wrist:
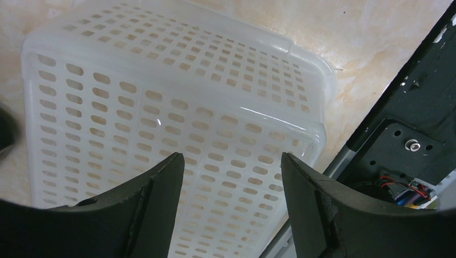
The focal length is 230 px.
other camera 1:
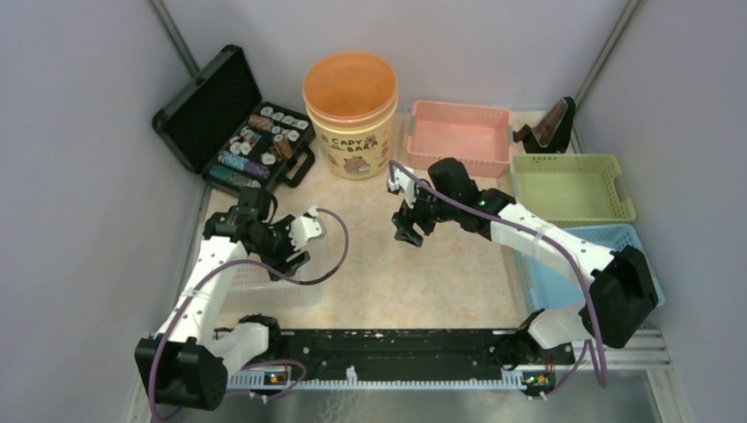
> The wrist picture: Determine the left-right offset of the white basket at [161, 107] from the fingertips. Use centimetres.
left by 4.3cm
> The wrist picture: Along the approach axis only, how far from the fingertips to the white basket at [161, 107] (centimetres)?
around 2.0cm
